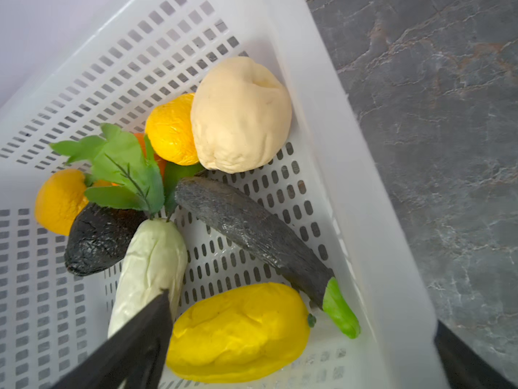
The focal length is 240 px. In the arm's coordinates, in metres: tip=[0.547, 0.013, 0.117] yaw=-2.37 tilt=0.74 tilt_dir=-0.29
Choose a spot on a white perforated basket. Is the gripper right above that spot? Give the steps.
White perforated basket: at (23, 318)
Where the gripper would land: (323, 270)
Error right in the picture: about -0.281 m
Error up in the picture: about -0.057 m
Picture right, in the arm's axes = (cos(yaw), sin(yaw)) = (cos(-2.37), sin(-2.37)) = (-0.717, -0.697)
Picture up, in the arm's axes = (-sin(yaw), cos(yaw)) = (0.697, -0.717)
Move = error right * picture right + error up * picture up = -0.281 * (-0.717, -0.697) + (-0.057) * (0.697, -0.717) = (0.162, 0.237) m
New position = tip + move = (0.547, 0.013) + (0.162, 0.237) = (0.709, 0.250) m
Length of the move = sqrt(0.162^2 + 0.237^2) = 0.287 m
Lined up (within 0.02 m)? 0.287 >= 0.02, so no
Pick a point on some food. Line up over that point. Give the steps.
Food: at (241, 333)
Where the gripper would land: (323, 270)
Error right in the picture: about -0.045 m
Error up in the picture: about -0.034 m
Picture right, in the arm's axes = (cos(yaw), sin(yaw)) = (cos(-2.37), sin(-2.37)) = (-0.717, -0.697)
Picture up, in the arm's axes = (-sin(yaw), cos(yaw)) = (0.697, -0.717)
Move = error right * picture right + error up * picture up = -0.045 * (-0.717, -0.697) + (-0.034) * (0.697, -0.717) = (0.009, 0.056) m
New position = tip + move = (0.547, 0.013) + (0.009, 0.056) = (0.556, 0.069) m
Length of the move = sqrt(0.009^2 + 0.056^2) = 0.057 m
Lined up already (within 0.02 m)? 0.057 >= 0.02, so no
